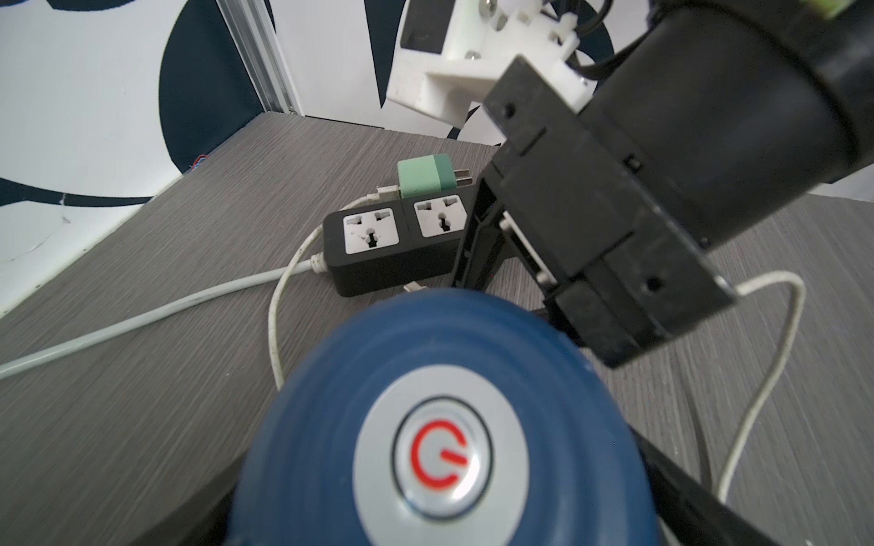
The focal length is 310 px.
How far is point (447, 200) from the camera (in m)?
0.225
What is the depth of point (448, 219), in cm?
21.1
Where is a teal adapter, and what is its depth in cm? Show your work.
Position in the image: (426, 181)
Opposite edges: (398, 180), (453, 169)
Span in pixels = √((453 - 398)² + (180 - 169)²) = 56 px
Physical span ≈ 4.6 cm
Distance from the camera = focal length · physical span / span in pixels = 310 · 4.6 / 56 = 25.5 cm
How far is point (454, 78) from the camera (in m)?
0.129
